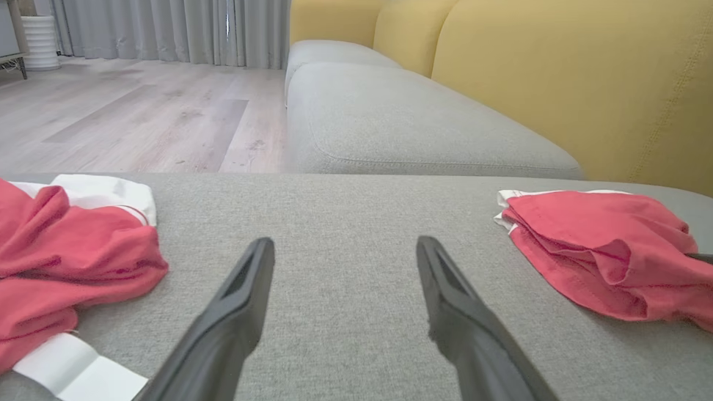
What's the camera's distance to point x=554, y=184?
Approximately 47.8 cm

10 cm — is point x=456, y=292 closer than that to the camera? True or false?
True

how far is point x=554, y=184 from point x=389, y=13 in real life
Approximately 214.9 cm

